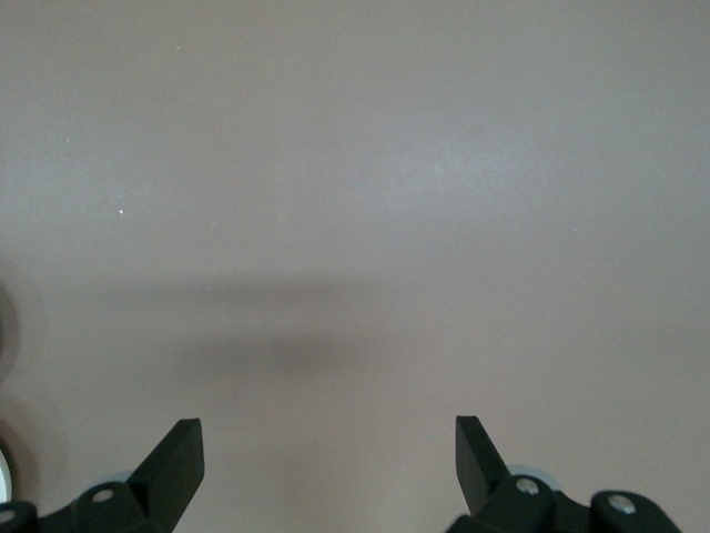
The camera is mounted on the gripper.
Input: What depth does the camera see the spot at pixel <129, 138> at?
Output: 52.3 centimetres.
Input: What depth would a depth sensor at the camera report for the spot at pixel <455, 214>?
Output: 51.8 centimetres.
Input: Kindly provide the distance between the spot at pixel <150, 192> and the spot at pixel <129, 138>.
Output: 7.0 centimetres.
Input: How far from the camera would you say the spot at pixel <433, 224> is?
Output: 52.1 centimetres.
